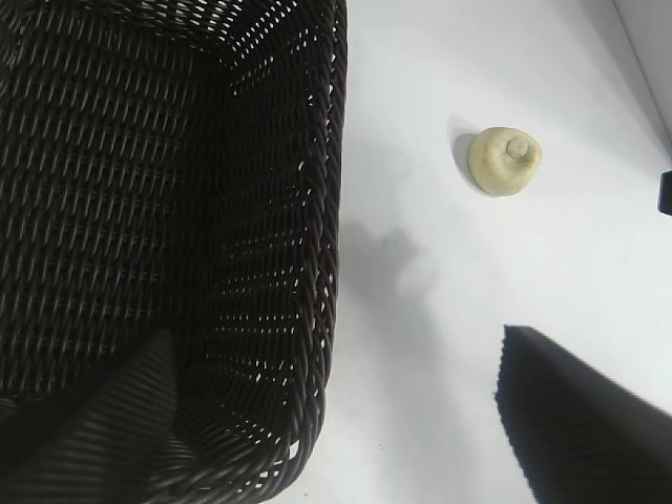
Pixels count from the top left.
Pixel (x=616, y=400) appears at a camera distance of 9.0 centimetres.
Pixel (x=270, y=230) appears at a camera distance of 32.4 centimetres.
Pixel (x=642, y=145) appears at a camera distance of 69.5 centimetres.
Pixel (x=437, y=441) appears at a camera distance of 42.5 centimetres.
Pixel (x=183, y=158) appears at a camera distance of 37.8 centimetres.
